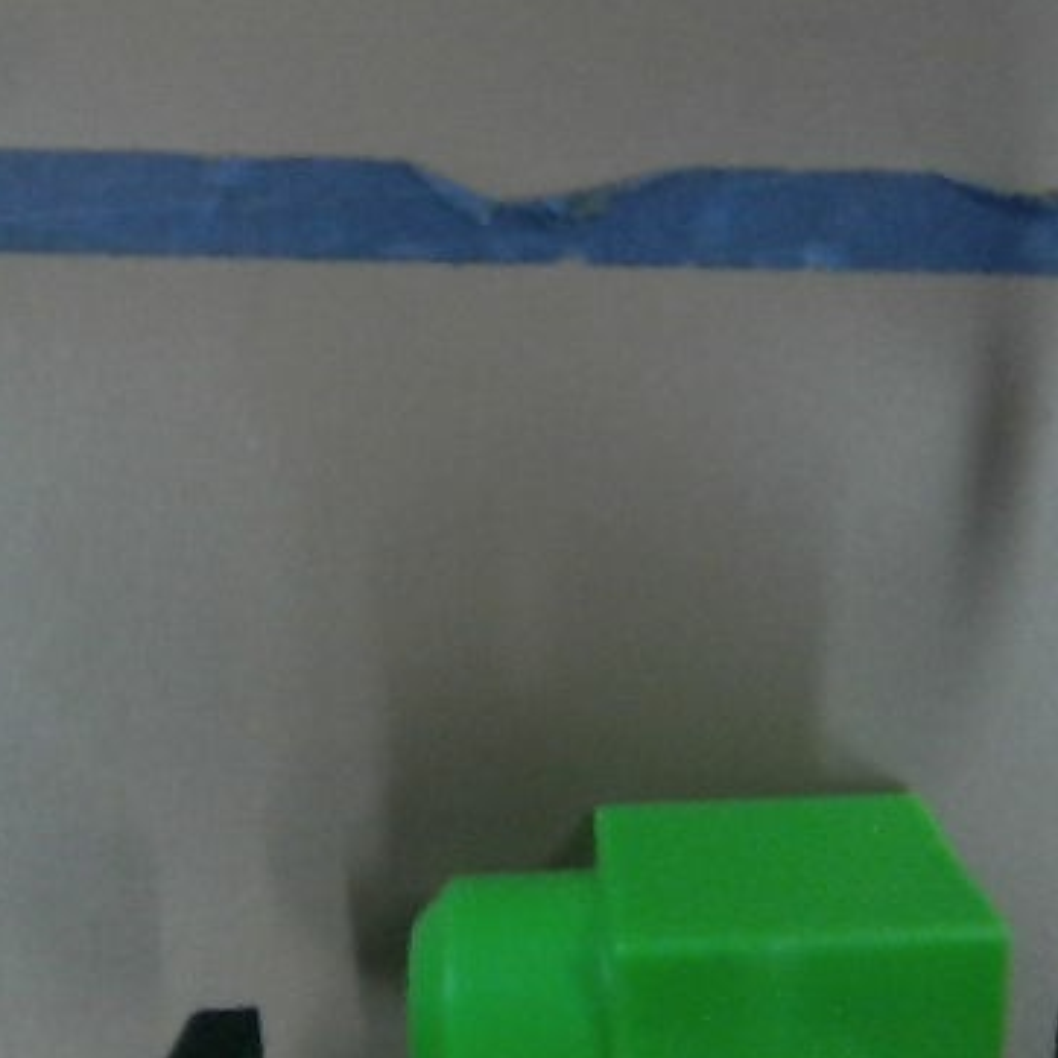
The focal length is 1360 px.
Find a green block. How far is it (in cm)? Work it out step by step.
Location: (711, 1041)
Edge pixels: (413, 1024), (1001, 1024)
Apparent size = 1001 - 413 = 588 px
True size: about 5.7 cm
Depth = focal length * true size / apparent size = 1360 * 5.7 / 588 = 13.2 cm
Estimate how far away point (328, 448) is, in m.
0.145
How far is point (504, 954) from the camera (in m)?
0.135
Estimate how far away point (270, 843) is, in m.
0.156
